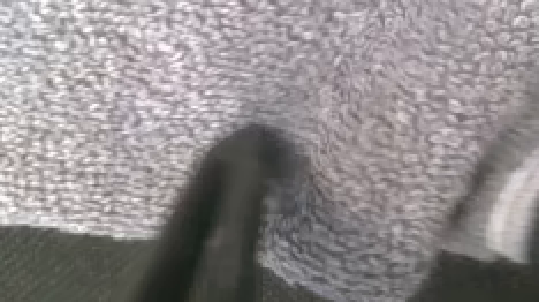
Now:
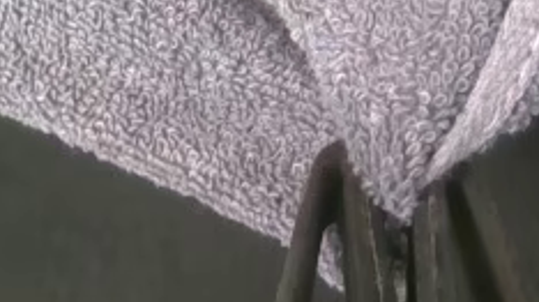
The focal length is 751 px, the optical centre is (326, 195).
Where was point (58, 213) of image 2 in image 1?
out of view
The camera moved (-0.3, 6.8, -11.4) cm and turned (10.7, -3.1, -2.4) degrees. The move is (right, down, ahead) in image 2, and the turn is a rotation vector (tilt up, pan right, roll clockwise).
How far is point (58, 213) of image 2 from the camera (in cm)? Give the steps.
Same point in image 1: out of view, so can't triangulate
Depth ≈ 29.4 cm
